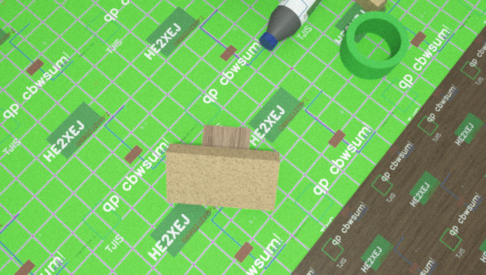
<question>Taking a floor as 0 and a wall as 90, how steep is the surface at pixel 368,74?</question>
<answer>90 degrees.</answer>
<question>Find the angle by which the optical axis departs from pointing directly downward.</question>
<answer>14 degrees.</answer>
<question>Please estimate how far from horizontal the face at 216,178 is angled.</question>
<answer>39 degrees.</answer>
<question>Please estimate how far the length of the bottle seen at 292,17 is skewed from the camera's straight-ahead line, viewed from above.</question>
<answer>38 degrees.</answer>
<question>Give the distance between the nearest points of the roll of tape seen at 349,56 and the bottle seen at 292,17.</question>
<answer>6.5 cm.</answer>
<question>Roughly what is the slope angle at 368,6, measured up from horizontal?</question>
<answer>90 degrees.</answer>
